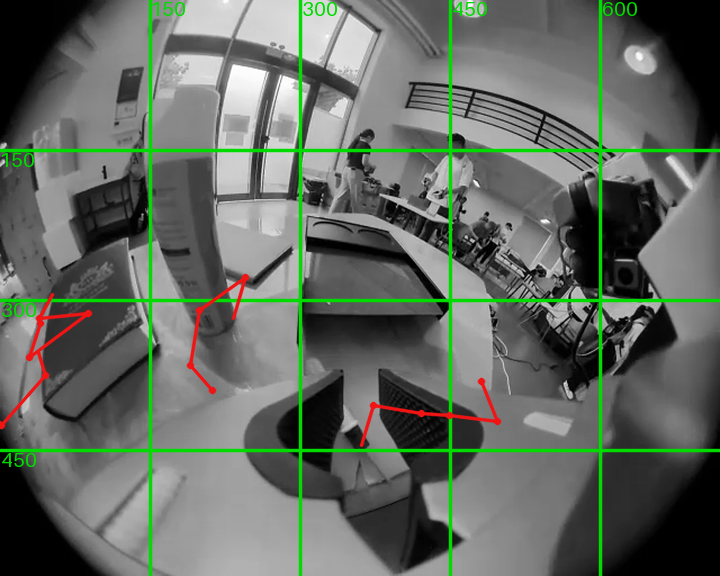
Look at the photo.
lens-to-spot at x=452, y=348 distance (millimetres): 203
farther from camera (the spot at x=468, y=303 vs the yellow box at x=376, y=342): spot at x=468, y=303
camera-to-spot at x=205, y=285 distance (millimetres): 123
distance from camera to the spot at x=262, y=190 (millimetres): 2687
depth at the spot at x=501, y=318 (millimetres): 1813
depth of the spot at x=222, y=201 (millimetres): 2265
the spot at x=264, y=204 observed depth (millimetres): 2653
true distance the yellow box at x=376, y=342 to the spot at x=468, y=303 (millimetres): 329
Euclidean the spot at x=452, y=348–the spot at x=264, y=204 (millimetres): 3440
